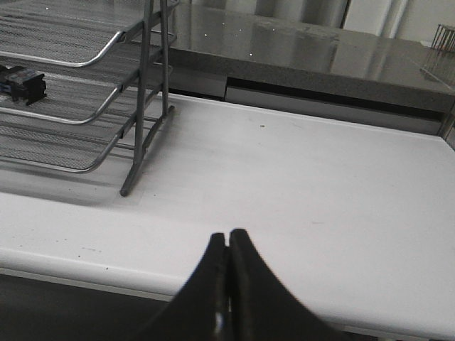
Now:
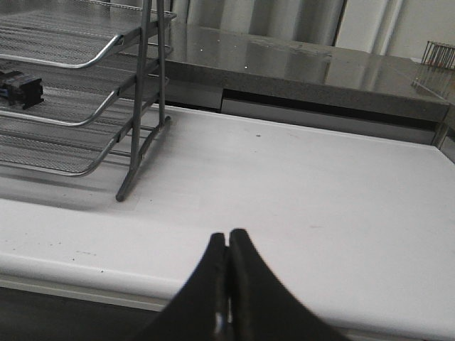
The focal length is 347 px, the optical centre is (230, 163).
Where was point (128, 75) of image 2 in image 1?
[132, 67]
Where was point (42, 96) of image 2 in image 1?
[45, 92]
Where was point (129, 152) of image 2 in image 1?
[132, 145]
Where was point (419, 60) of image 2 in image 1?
[429, 44]
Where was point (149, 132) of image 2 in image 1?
[153, 123]
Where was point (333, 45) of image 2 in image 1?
[341, 27]
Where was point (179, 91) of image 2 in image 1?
[183, 79]
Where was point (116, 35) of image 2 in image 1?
[119, 32]
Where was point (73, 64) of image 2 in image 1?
[75, 62]
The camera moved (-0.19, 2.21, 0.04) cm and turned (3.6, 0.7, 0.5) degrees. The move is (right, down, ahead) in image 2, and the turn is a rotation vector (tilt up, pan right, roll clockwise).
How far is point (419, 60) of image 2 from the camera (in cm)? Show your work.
Same point in image 1: (429, 44)
Lens distortion: small
With the camera's turn undone = (429, 44) rotated by (-3.6, -0.7, -0.5) degrees = (419, 67)
Shift in y = 67 - 60 = 7 px, too small to triangulate
Depth ~ 112.6 cm
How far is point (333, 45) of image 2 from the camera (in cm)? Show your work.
Same point in image 1: (341, 27)
Lens distortion: small
With the camera's turn undone = (341, 27) rotated by (-3.6, -0.7, -0.5) degrees = (333, 51)
Shift in y = 51 - 45 = 6 px, too small to triangulate
Depth ~ 116.1 cm
